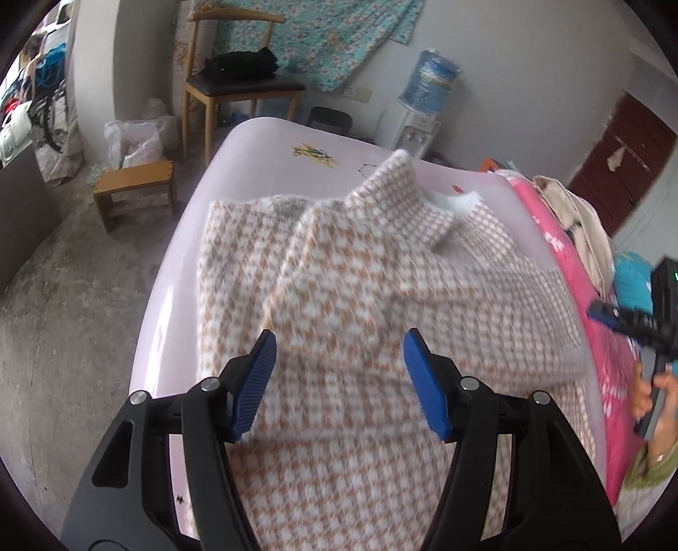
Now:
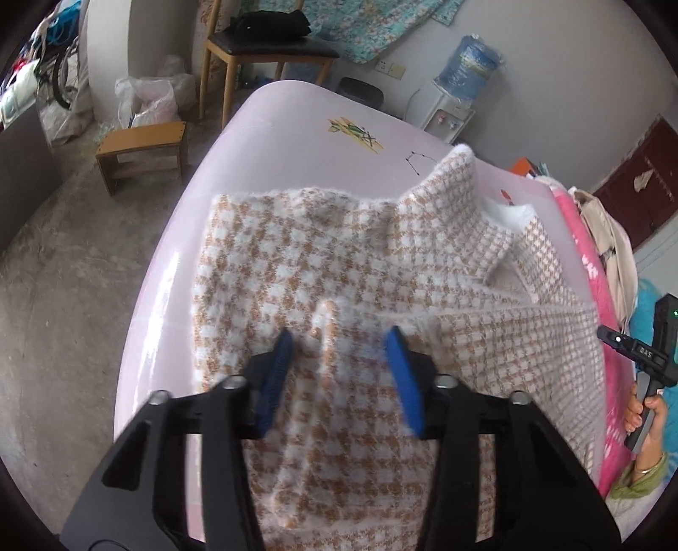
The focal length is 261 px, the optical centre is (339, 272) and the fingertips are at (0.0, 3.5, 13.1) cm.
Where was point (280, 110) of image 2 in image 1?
[254, 143]
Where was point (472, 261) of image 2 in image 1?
[413, 238]
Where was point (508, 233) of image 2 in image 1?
[450, 215]
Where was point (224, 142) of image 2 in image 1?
[211, 173]
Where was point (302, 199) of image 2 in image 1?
[271, 202]
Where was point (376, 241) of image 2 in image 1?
[324, 228]
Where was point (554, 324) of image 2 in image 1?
[510, 288]
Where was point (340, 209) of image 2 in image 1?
[300, 208]
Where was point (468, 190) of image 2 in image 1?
[407, 184]
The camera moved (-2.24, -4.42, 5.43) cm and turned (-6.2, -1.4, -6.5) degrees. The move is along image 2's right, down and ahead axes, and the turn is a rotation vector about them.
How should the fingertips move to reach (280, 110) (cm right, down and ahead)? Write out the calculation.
In image 1: (254, 143)
Lens distortion: too large to triangulate
Depth ≈ 23.2 cm
Right of the camera ≈ -6.2 cm
Down from the camera ≈ -17.1 cm
From the fingertips = (right, down, depth) - fingertips = (-6.2, -17.1, 23.2) - (0.0, 3.5, 13.1) = (-6.2, -20.6, 10.1) cm
Between the fingers? no
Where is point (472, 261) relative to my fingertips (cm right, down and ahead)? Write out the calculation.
In image 1: (413, 238)
Lens distortion: too large to triangulate
Depth ≈ 19.0 cm
Right of the camera ≈ 10.7 cm
Down from the camera ≈ -0.8 cm
From the fingertips = (right, down, depth) - fingertips = (10.7, -0.8, 19.0) - (0.0, 3.5, 13.1) = (10.7, -4.3, 5.9) cm
Between the fingers? no
